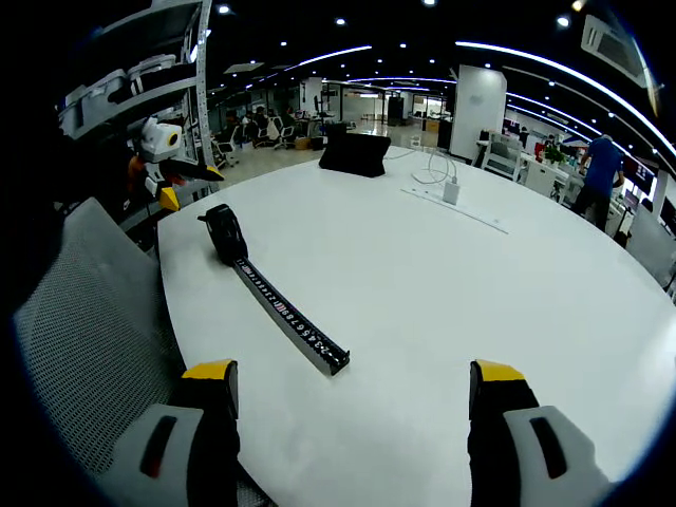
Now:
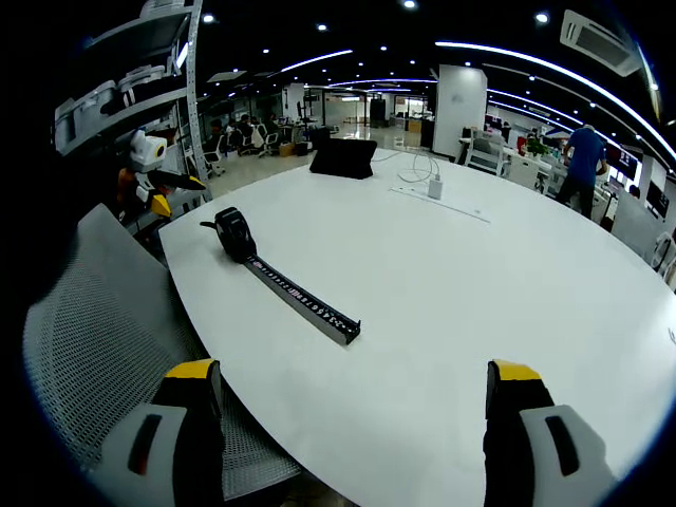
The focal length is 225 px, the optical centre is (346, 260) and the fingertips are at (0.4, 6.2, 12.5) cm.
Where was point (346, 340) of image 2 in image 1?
[331, 371]
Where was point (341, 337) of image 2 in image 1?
[326, 367]
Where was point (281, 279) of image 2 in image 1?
[268, 289]
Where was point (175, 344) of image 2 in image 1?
[158, 350]
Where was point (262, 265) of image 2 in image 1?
[251, 271]
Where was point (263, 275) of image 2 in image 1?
[250, 282]
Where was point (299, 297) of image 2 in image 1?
[284, 313]
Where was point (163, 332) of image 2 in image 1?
[149, 336]
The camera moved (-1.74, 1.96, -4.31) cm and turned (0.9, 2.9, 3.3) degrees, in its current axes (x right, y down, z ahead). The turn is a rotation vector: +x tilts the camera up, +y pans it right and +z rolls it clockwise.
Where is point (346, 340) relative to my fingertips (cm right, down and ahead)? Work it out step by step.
In image 1: (331, 371)
Lens distortion: too large to triangulate
Depth ≈ 23.7 cm
Right of the camera ≈ 0.0 cm
Down from the camera ≈ 8.8 cm
From the fingertips = (right, down, depth) - fingertips = (0.0, 8.8, 23.7) - (0.4, 6.2, 12.5) = (-0.4, 2.6, 11.2) cm
Between the fingers? no
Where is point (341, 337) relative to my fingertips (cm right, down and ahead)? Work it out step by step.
In image 1: (326, 367)
Lens distortion: too large to triangulate
Depth ≈ 24.0 cm
Right of the camera ≈ -0.6 cm
Down from the camera ≈ 8.6 cm
From the fingertips = (right, down, depth) - fingertips = (-0.6, 8.6, 24.0) - (0.4, 6.2, 12.5) = (-1.0, 2.4, 11.5) cm
Between the fingers? no
